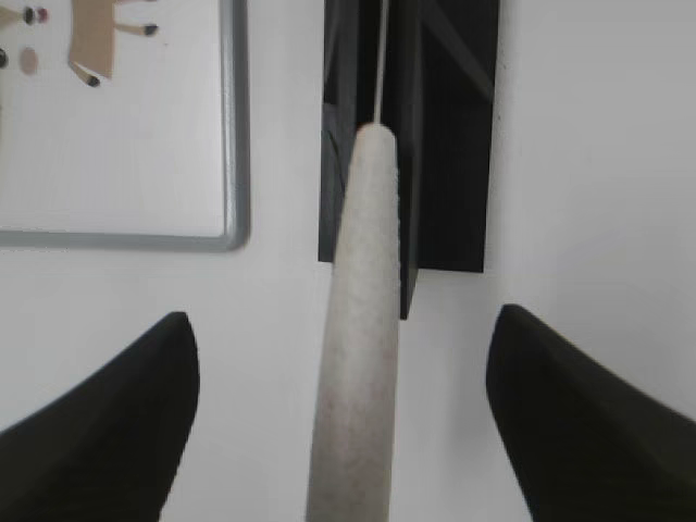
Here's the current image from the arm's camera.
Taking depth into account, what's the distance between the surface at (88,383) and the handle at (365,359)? Approximately 5.5 cm.
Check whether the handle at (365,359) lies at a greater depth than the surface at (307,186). No.
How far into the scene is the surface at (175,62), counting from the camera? 25.4 cm from the camera.
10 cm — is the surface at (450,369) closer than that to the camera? No.
